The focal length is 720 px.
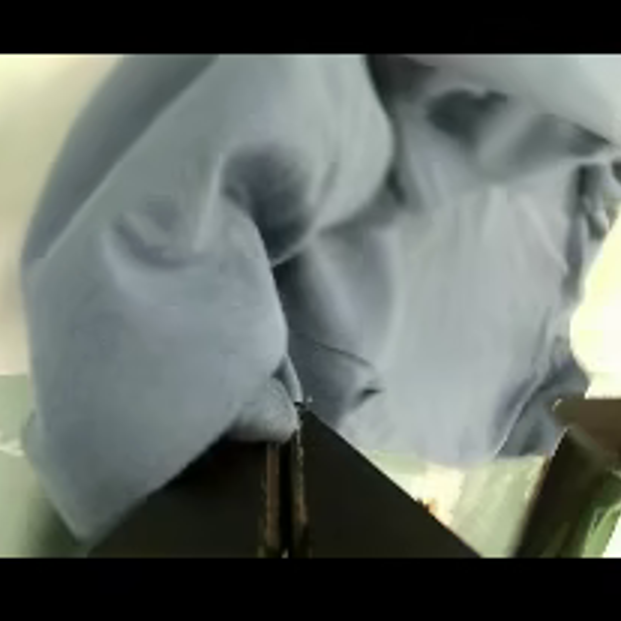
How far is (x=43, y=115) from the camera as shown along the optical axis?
0.558ft

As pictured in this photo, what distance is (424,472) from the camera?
46.1 cm

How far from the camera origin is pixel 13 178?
0.556 feet

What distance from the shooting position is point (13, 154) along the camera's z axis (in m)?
0.167

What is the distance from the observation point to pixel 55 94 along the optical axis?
171 mm

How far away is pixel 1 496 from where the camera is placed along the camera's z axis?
0.199 m

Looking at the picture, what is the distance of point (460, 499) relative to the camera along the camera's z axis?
54.8 centimetres

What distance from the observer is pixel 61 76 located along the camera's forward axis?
6.71 inches

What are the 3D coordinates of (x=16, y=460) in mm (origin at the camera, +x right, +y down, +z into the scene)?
(-82, 42, 199)

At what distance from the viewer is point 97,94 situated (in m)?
0.179

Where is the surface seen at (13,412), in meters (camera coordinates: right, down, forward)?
(-0.081, 0.028, 0.193)

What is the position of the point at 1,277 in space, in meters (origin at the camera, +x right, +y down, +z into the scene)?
(-0.076, -0.008, 0.176)
